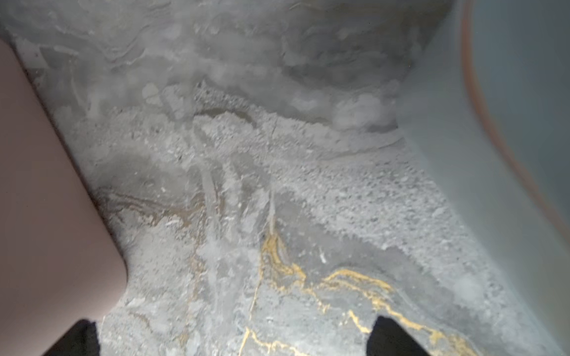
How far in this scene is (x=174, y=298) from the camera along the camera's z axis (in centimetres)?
20.2

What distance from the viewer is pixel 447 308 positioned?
17.5 cm

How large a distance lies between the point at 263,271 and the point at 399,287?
6.9 centimetres

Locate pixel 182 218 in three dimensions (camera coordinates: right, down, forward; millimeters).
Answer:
(-64, 22, 198)

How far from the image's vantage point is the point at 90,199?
0.209 metres

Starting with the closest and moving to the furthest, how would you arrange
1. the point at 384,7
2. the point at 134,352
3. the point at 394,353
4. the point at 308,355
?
the point at 394,353 < the point at 384,7 < the point at 308,355 < the point at 134,352

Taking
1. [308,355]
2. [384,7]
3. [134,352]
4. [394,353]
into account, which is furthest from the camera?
[134,352]

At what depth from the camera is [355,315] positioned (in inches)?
7.21

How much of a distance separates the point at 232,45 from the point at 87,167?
12.4 cm

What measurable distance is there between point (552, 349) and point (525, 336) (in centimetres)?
1.0

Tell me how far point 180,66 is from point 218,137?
48 millimetres

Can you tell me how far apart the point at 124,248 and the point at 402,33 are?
199 mm

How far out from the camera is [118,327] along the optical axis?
21.2 centimetres

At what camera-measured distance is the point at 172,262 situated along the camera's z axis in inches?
7.91

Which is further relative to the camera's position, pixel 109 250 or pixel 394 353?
pixel 109 250

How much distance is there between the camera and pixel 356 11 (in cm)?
17.1

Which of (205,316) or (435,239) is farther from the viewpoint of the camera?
(205,316)

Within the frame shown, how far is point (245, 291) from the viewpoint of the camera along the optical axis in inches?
7.62

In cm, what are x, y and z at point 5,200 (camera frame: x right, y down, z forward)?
(-14.1, 1.1, 15.0)

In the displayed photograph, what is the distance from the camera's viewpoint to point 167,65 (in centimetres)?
19.2

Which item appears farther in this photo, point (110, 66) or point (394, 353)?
point (110, 66)

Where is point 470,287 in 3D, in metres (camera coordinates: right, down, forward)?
(0.084, 0.046, 0.172)

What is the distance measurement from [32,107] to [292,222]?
184 mm
